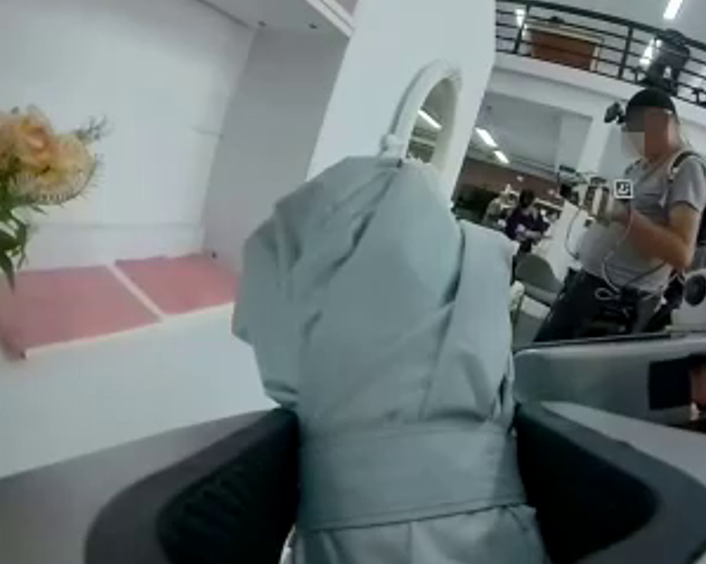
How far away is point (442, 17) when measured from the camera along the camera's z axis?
46.70 inches

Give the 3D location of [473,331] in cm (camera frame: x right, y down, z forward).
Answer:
(3.5, 1.5, 10.1)

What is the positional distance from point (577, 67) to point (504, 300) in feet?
15.40

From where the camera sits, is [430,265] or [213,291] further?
[213,291]

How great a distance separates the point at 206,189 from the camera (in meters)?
0.70

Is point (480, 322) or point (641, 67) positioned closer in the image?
point (480, 322)

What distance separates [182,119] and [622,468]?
721 millimetres

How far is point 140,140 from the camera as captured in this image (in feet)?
1.76

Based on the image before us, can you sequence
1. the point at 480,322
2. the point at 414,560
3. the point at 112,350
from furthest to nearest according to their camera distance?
1. the point at 112,350
2. the point at 480,322
3. the point at 414,560

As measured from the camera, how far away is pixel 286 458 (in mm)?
108

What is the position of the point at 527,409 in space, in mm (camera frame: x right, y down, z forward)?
(53, 41, 101)

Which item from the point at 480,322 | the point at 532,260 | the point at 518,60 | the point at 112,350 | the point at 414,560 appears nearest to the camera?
the point at 414,560

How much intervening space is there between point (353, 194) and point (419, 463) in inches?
3.19

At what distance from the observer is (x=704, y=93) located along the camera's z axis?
258.3cm

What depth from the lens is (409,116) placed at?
119.9 centimetres

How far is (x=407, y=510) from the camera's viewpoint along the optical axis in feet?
0.29

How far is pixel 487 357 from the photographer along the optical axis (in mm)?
100

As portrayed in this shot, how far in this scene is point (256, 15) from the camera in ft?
1.67

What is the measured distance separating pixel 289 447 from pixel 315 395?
20 millimetres

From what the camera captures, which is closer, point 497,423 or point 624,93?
point 497,423

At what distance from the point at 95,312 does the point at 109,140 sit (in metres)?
0.27

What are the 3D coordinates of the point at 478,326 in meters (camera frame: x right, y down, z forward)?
(0.037, 0.014, 0.102)

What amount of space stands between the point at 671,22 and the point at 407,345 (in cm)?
618.7
